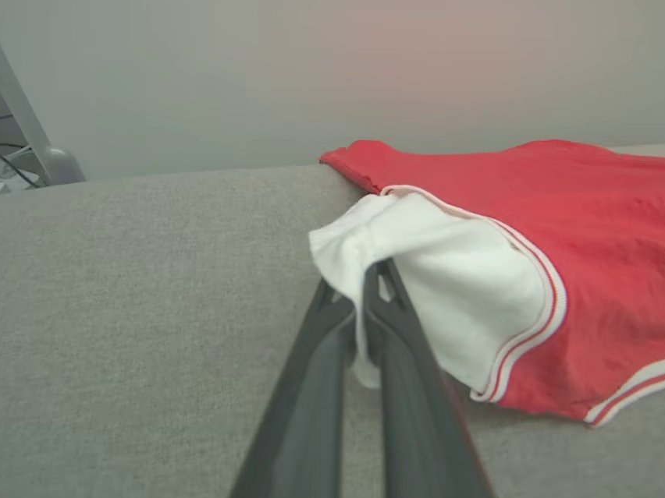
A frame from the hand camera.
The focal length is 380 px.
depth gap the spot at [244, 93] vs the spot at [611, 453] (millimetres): 312
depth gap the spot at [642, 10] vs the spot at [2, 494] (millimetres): 298
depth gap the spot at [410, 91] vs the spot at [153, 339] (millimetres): 305
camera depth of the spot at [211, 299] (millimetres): 245
